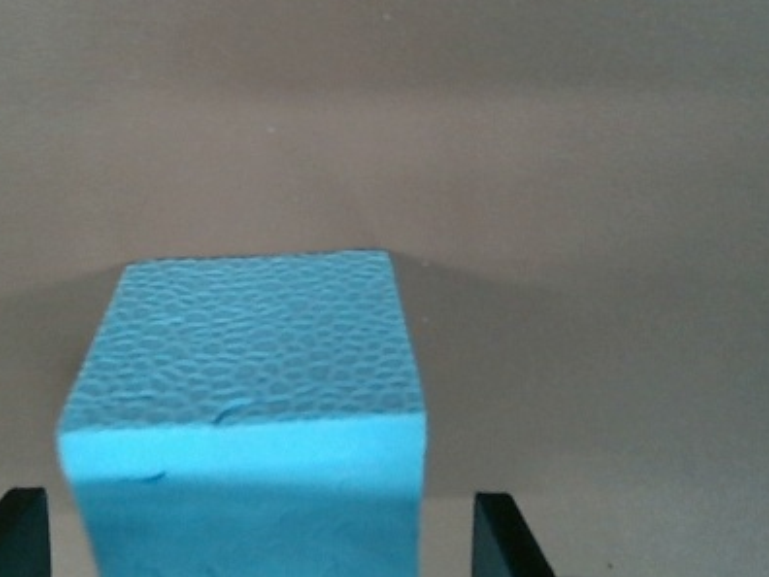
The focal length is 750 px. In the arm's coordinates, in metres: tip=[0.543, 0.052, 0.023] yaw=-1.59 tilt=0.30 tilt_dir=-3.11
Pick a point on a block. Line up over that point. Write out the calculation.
Block: pixel (245, 432)
Spot straight below the gripper: (267, 511)
Gap right in the image ≈ -0.001 m
Gap up in the image ≈ 0.045 m
Image right, in the arm's axes = (cos(yaw), sin(yaw)) = (cos(-1.59), sin(-1.59)) = (-0.019, -1.000)
Image up, in the arm's axes = (-sin(yaw), cos(yaw)) = (1.000, -0.019)
Move = gap right × image right + gap up × image up = -0.001 × (-0.019, -1.000) + 0.045 × (1.000, -0.019) = (0.045, 0.000) m
Target = tip + move = (0.543, 0.052) + (0.045, 0.000) = (0.588, 0.052) m
Length of the move = √(0.045² + 0.000²) = 0.045 m
Lined up to begin with (within 0.02 m)? 0.045 ≥ 0.02, so no
